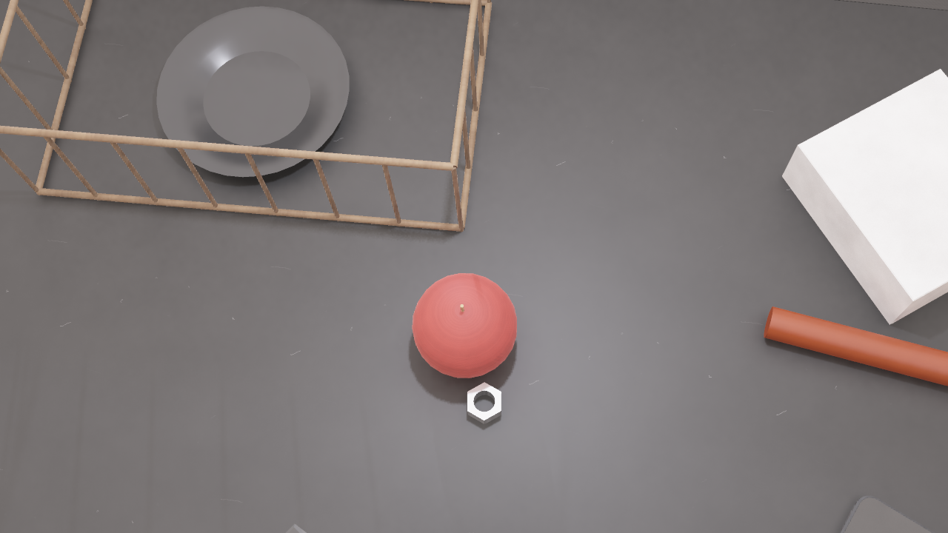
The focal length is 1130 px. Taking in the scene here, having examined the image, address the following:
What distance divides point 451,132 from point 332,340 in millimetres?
205

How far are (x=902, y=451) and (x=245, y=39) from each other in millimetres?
633

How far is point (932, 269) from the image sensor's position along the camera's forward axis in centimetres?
83.5

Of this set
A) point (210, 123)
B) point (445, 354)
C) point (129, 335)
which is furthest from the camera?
point (210, 123)

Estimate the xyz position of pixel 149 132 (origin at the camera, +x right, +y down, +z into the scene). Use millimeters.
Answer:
(-277, -114, 966)

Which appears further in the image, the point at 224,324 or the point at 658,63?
the point at 658,63

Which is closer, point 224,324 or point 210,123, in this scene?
point 224,324

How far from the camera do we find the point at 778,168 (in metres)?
0.932

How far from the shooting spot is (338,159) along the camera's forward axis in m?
0.817

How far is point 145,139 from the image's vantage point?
82.8 cm

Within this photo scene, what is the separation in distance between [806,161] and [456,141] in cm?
27.6

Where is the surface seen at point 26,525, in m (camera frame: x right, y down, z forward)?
(-0.337, 0.195, 0.852)

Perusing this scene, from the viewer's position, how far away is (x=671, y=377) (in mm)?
873

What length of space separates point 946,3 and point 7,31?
111.5cm

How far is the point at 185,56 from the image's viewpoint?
973 mm

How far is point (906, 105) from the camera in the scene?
88.4cm

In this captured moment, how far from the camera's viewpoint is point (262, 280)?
0.914 metres

